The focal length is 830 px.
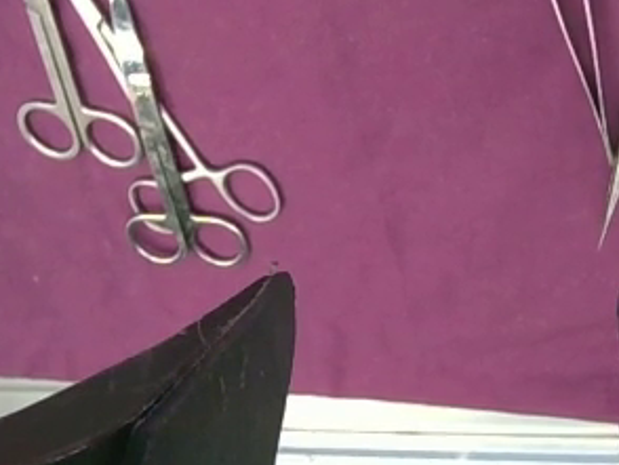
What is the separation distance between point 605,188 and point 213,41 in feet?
0.496

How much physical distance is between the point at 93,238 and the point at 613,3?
255mm

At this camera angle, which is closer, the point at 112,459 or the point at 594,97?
the point at 112,459

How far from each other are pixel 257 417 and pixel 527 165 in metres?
0.194

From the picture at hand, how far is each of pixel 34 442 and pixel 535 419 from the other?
33.9 cm

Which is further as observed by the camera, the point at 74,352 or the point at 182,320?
the point at 74,352

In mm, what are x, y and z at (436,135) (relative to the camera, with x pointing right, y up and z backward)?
(47, 35, -299)

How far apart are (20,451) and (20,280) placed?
0.375 metres

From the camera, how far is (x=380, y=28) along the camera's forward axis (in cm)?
27.9

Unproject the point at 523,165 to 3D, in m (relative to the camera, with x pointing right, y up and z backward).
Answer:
(0.078, 0.025, -0.294)

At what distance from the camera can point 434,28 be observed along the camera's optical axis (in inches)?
10.69

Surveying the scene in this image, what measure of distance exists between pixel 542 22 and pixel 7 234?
0.902ft

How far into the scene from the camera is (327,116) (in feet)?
1.018

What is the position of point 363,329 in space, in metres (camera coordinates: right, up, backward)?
(0.025, -0.044, -0.381)

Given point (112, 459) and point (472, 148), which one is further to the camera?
point (472, 148)

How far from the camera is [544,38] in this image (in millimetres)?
260

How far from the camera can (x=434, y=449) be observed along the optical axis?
0.425 metres

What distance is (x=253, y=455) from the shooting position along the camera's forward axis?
125 millimetres

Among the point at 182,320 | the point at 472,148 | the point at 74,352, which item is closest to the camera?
the point at 472,148

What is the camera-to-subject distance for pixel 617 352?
13.34 inches

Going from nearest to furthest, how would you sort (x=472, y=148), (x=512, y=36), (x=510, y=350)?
(x=512, y=36)
(x=472, y=148)
(x=510, y=350)

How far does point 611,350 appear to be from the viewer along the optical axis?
0.339m

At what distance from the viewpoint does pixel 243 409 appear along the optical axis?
0.119m
